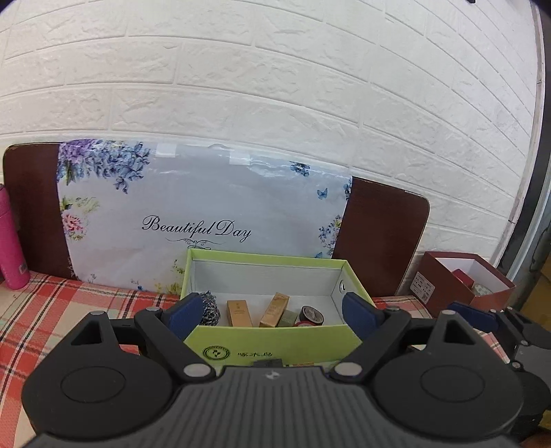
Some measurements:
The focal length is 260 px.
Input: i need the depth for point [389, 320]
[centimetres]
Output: Around 8.7 cm.
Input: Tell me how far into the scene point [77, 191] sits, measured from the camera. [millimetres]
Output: Close to 309 mm.
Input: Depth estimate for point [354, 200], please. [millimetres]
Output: Around 415 mm.
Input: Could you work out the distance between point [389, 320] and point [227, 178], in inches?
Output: I get 12.3 in.
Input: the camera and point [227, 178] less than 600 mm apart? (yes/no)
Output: Yes
